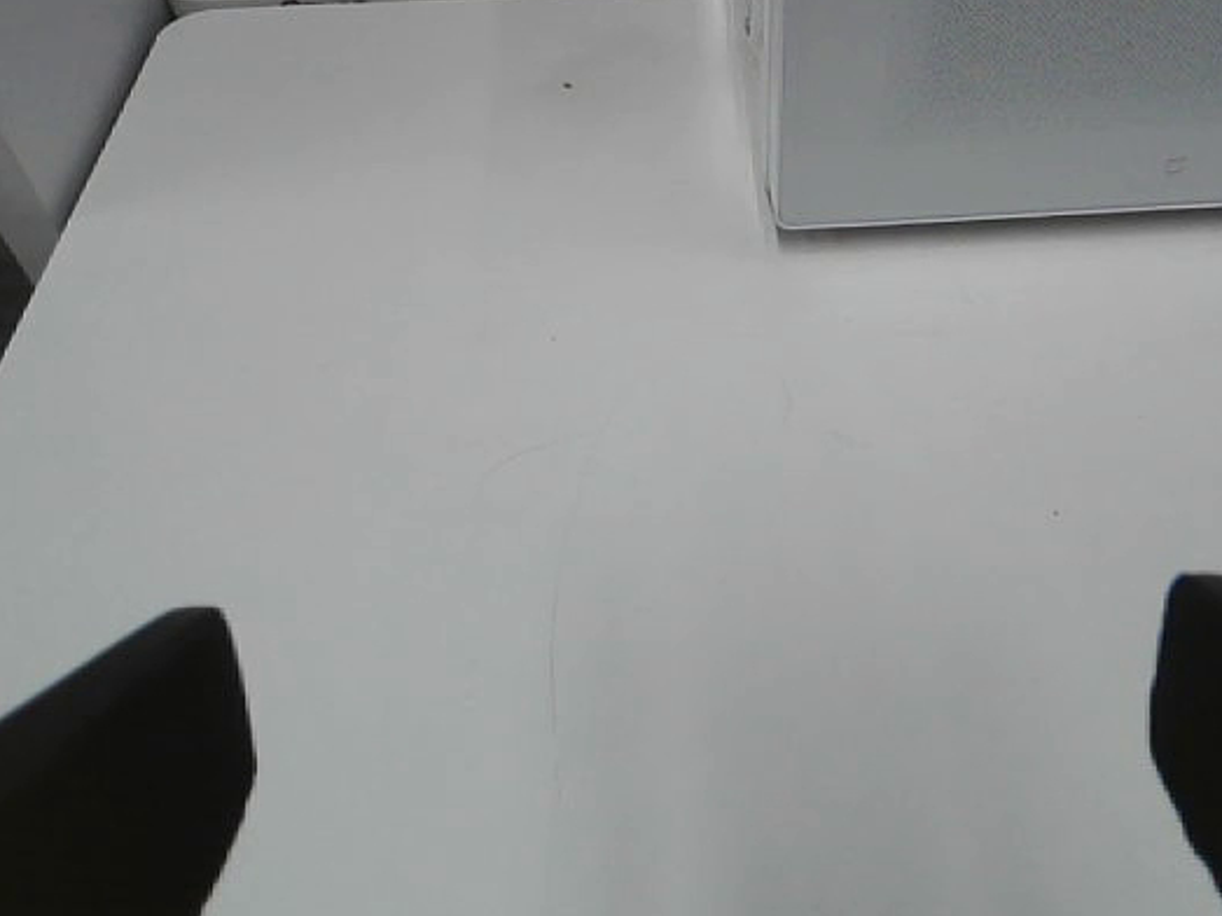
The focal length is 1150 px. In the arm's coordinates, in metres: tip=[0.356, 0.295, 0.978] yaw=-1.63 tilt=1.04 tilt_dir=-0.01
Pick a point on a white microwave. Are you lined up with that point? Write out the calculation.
White microwave: at (970, 64)
Going straight down, the gripper lands: below the image
Error right in the image: about 0.100 m
Error up in the image: about 0.357 m
Image right, in the arm's axes = (cos(yaw), sin(yaw)) = (cos(-1.63), sin(-1.63)) = (-0.059, -0.998)
Image up, in the arm's axes = (-sin(yaw), cos(yaw)) = (0.998, -0.059)
Move = error right * image right + error up * image up = 0.100 * (-0.059, -0.998) + 0.357 * (0.998, -0.059) = (0.350, -0.121) m
Target = tip + move = (0.356, 0.295) + (0.350, -0.121) = (0.706, 0.174) m
Distance to move = sqrt(0.350^2 + (-0.121)^2) = 0.370 m
Lined up (within 0.02 m)? 0.370 >= 0.02, so no
